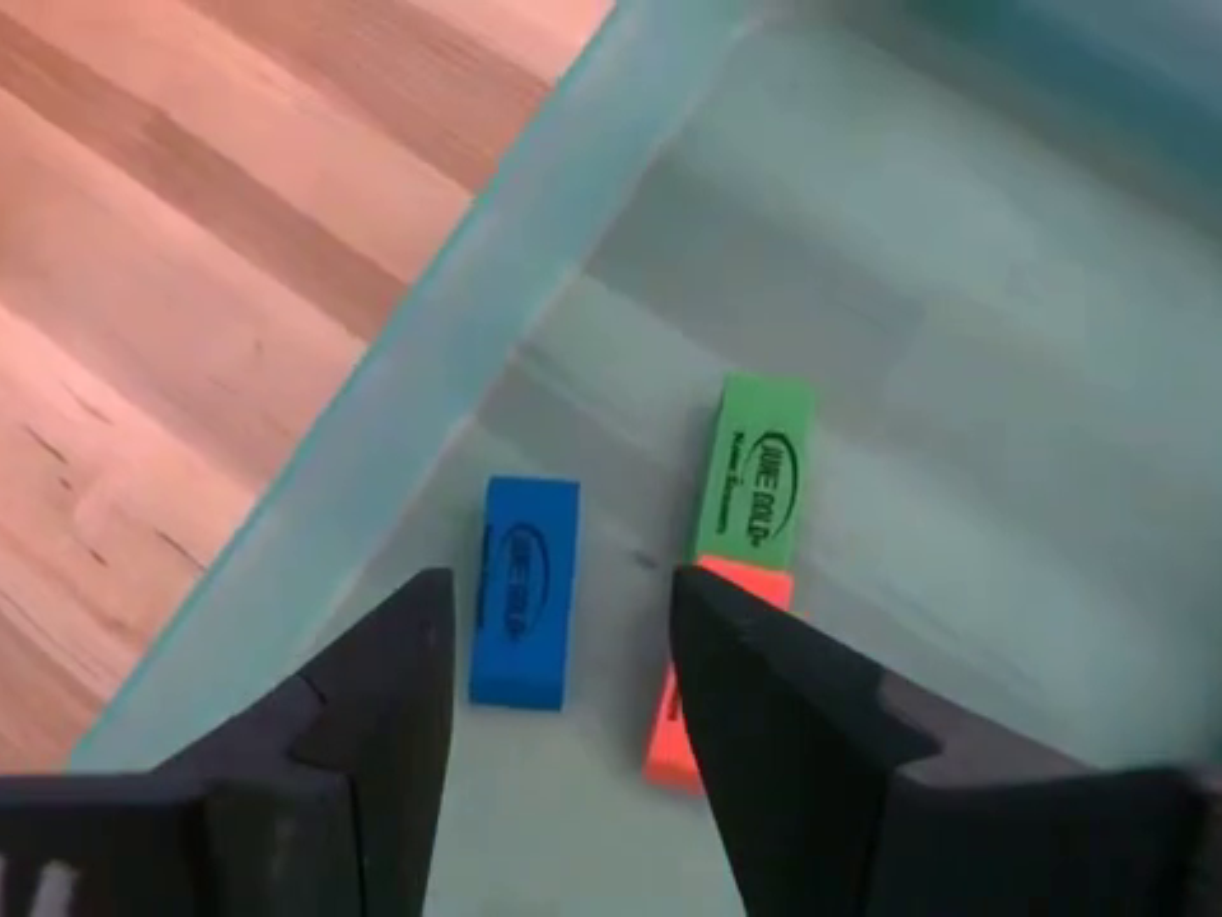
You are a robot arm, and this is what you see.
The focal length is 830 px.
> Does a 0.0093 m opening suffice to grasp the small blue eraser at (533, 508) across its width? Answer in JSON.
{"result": false}
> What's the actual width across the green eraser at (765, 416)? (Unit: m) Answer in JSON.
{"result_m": 0.021}
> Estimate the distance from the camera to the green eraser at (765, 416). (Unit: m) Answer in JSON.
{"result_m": 0.178}
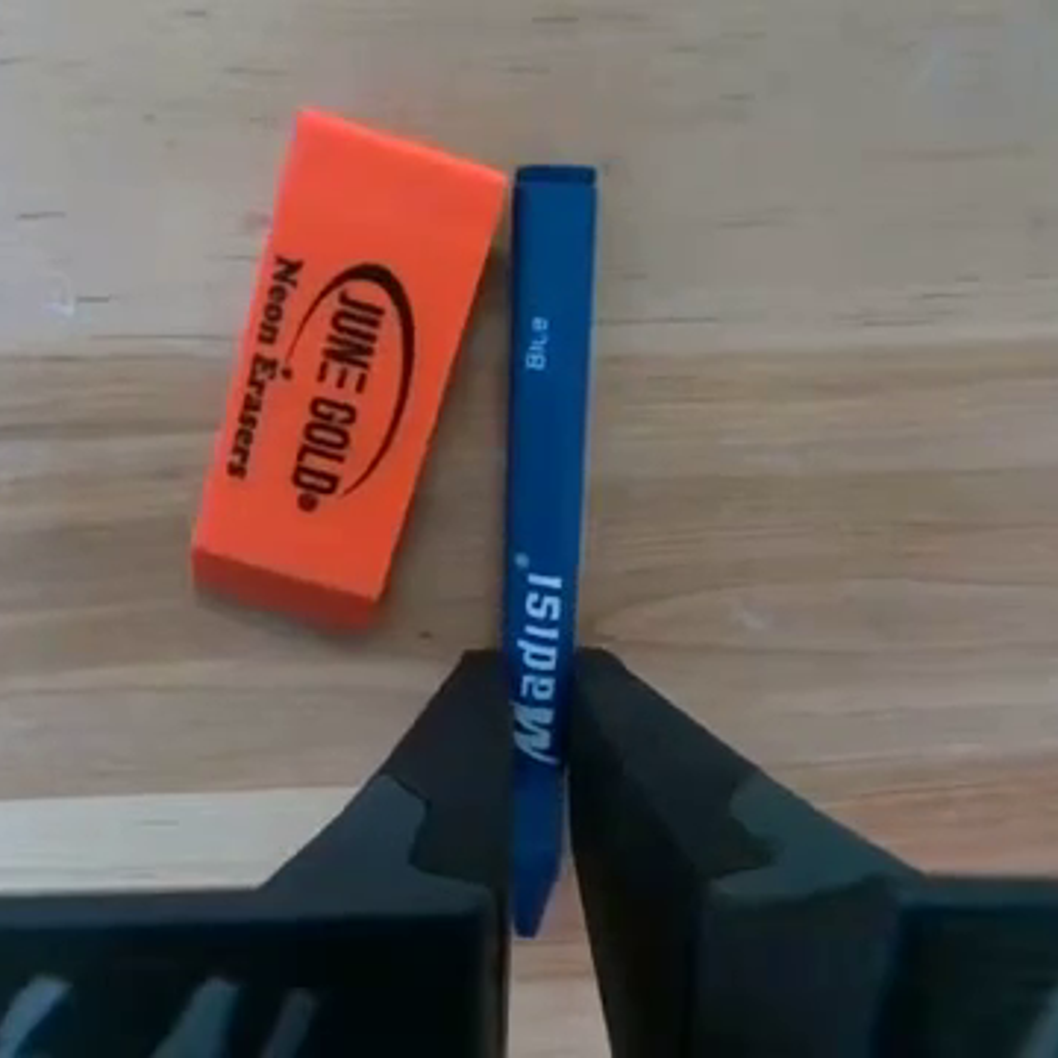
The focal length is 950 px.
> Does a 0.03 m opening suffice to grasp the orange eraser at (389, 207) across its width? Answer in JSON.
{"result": true}
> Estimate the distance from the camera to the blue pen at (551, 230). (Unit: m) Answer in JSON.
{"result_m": 0.084}
